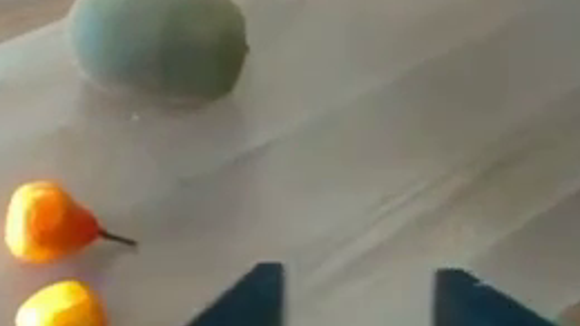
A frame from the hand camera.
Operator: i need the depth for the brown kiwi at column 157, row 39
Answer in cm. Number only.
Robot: 27.4
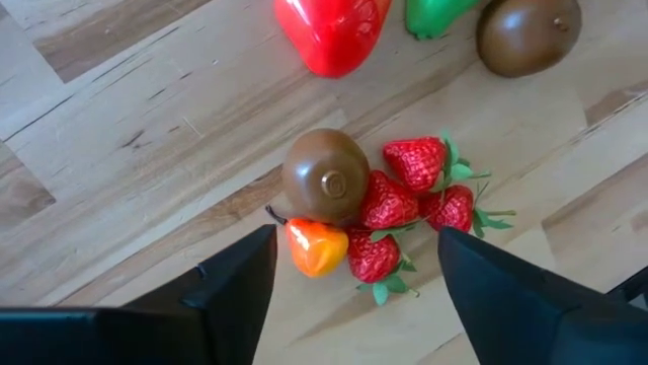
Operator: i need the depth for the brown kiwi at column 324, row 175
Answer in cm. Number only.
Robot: 16.2
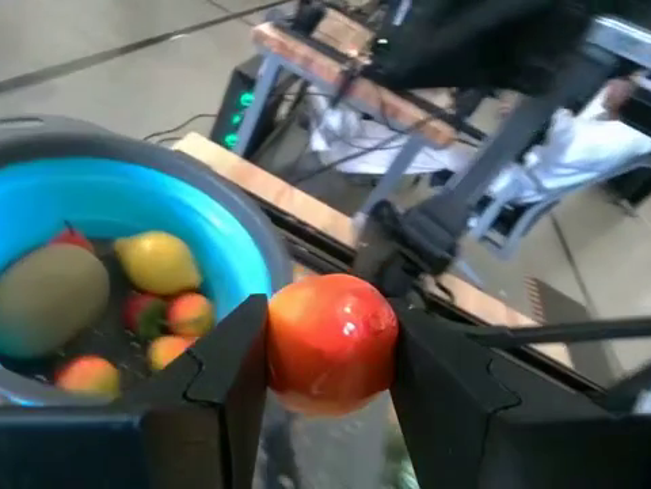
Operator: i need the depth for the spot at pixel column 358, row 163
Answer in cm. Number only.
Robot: 221.5
